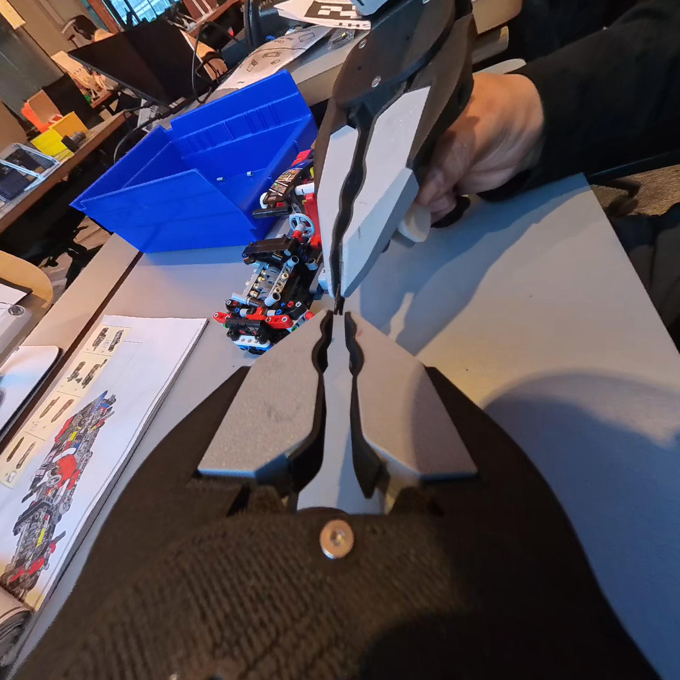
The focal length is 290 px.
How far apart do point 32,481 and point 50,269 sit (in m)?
3.033

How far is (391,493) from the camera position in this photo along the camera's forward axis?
72 mm

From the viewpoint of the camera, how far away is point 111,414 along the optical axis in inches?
10.94

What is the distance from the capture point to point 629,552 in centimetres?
11.6

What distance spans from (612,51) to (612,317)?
16.7 centimetres

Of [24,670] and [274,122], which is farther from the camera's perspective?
[274,122]

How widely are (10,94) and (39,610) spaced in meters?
7.209

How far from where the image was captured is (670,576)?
0.357 ft

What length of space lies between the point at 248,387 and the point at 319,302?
7.13 inches

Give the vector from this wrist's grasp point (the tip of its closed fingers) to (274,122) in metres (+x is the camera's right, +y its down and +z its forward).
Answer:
(-0.094, -0.298, 0.259)

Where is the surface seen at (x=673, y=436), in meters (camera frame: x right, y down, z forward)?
(0.151, 0.044, 0.129)

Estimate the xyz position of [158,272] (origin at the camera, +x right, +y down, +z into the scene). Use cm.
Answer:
(-26.7, -9.8, 41.8)

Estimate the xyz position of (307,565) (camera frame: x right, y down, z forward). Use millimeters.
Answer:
(-5, 37, 47)

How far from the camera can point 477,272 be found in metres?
0.215

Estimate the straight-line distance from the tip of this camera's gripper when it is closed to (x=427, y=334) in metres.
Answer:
0.081

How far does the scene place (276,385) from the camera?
8.7 cm

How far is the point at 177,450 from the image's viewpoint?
0.069m

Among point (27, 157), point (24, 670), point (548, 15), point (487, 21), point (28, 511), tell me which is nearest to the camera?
point (24, 670)

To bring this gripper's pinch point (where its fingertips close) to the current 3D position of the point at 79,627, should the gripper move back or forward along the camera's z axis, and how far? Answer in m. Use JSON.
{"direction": "back", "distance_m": 0.109}

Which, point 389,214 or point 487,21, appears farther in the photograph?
point 487,21

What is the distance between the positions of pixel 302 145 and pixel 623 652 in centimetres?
46.1

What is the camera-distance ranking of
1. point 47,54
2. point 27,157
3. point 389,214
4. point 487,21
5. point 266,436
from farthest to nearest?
point 47,54 → point 27,157 → point 487,21 → point 389,214 → point 266,436

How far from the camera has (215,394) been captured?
8.4 centimetres

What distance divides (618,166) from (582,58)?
4.66 inches

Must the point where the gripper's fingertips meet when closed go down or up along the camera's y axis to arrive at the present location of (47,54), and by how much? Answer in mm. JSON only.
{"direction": "up", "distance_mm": 4446}

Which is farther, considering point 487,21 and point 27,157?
point 27,157

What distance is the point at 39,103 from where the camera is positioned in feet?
9.599
